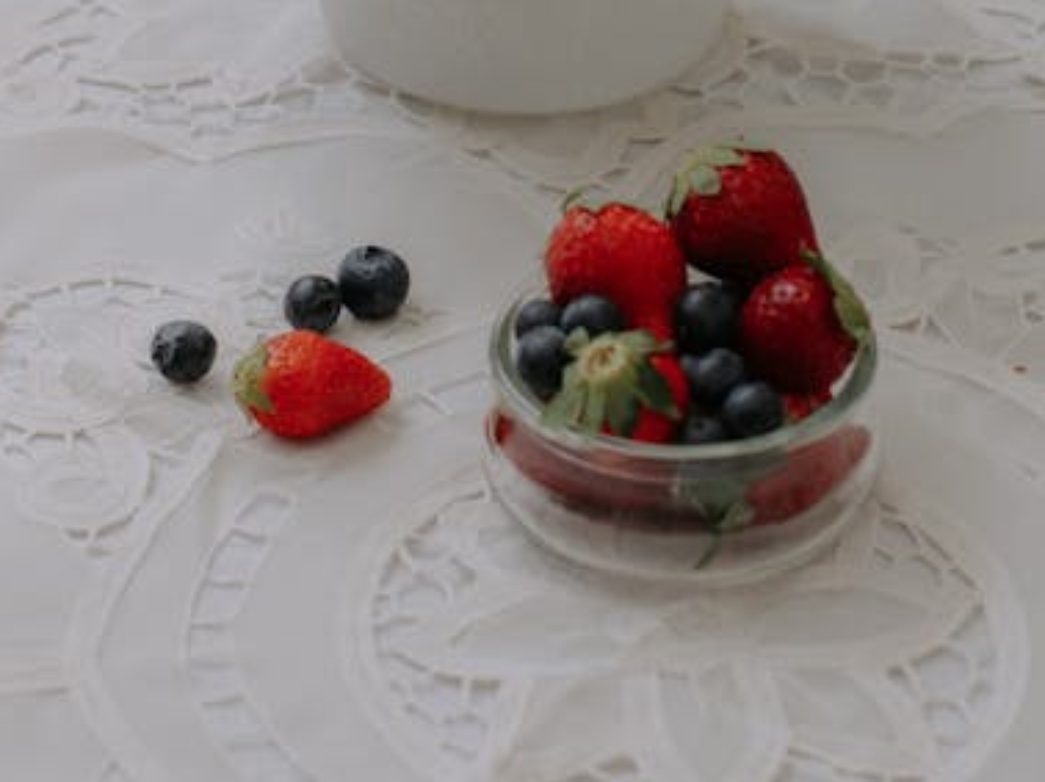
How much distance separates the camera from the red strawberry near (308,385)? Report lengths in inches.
43.6 in.
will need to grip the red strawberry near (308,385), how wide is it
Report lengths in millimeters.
27 mm.
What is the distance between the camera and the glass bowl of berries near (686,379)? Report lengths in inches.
41.7 in.
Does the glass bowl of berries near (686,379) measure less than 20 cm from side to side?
Yes.
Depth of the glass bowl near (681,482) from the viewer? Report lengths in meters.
1.051 m.
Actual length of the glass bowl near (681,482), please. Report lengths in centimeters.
9.4 cm.
